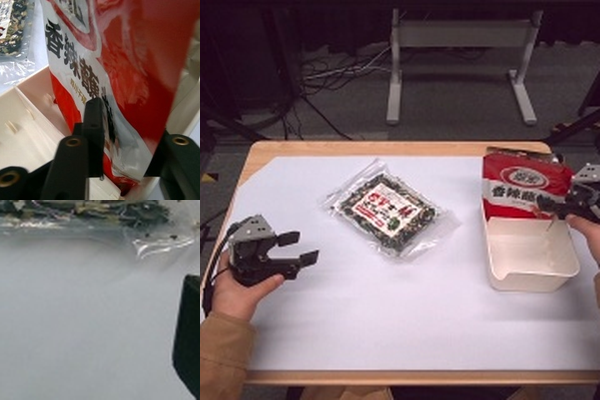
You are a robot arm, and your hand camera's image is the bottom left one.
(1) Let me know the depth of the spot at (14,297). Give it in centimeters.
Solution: 20.9 centimeters
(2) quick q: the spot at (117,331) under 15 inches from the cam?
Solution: yep
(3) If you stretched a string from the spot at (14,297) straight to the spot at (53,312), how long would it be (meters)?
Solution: 0.022 meters
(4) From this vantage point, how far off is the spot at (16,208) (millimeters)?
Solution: 227 millimeters
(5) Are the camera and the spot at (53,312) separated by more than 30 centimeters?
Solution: nope
